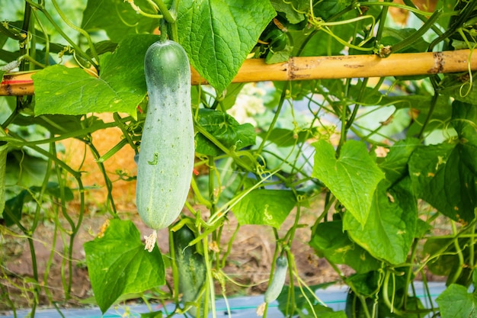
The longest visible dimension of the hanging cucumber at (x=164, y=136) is 18.2 centimeters.
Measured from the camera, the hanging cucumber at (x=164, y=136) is 80.5 centimeters away.
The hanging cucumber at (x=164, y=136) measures 4.7 centimeters across.
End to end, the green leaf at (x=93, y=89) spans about 14.4 centimeters.
